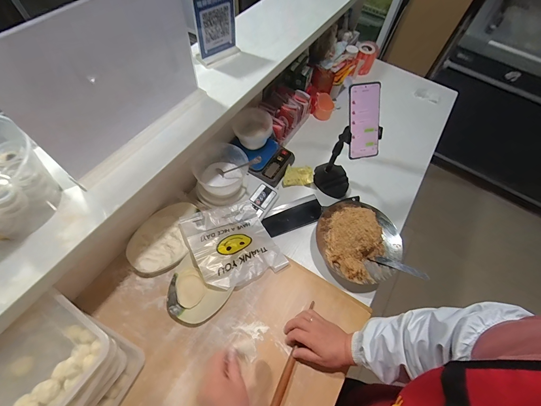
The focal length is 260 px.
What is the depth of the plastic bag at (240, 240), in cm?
64.6
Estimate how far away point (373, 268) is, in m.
0.620
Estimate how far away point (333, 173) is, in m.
0.654
